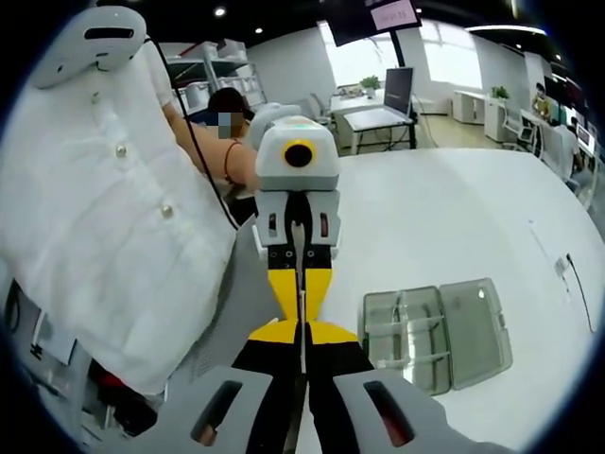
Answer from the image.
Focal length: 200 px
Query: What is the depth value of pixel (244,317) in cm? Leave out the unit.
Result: 25.2
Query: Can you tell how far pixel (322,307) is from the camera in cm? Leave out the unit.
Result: 32.8
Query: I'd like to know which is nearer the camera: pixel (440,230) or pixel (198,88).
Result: pixel (440,230)
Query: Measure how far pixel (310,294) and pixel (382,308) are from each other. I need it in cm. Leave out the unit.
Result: 21.1
